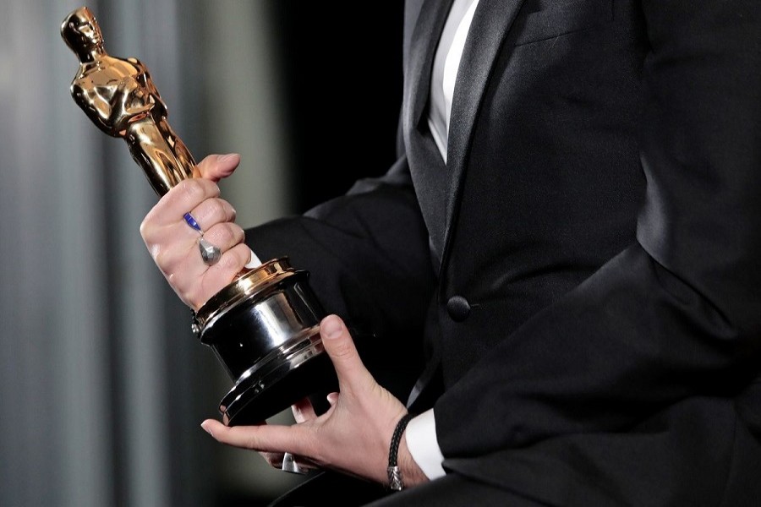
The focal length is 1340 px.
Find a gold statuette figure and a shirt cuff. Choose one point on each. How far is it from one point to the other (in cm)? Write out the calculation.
Gold statuette figure: at (257, 294), depth ≈ 103.1 cm
Shirt cuff: at (425, 444), depth ≈ 95.0 cm
Difference in the image plane ≈ 16.5 cm
Depth difference = 103.1 - 95.0 = 8.1 cm
Straight-line distance = √(difference in the image plane² + depth difference²) = √(16.5² + 8.1²) = 18.4 cm
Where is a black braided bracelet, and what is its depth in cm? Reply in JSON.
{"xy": [394, 455], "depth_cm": 96.1}
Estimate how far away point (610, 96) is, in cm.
98.6
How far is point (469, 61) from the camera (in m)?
1.04
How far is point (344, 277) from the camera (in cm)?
124.1
